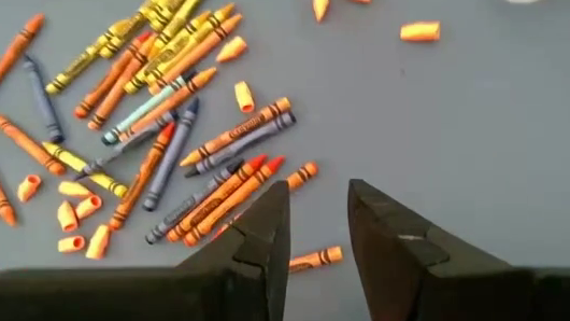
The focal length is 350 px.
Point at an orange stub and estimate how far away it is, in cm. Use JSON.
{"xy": [29, 186], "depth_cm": 27.9}
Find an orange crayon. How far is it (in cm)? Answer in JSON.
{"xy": [22, 40], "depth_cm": 30.8}
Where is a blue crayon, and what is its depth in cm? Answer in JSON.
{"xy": [45, 107], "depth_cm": 29.2}
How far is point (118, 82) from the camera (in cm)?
28.0
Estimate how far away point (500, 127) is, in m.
0.221
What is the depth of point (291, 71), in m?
0.257
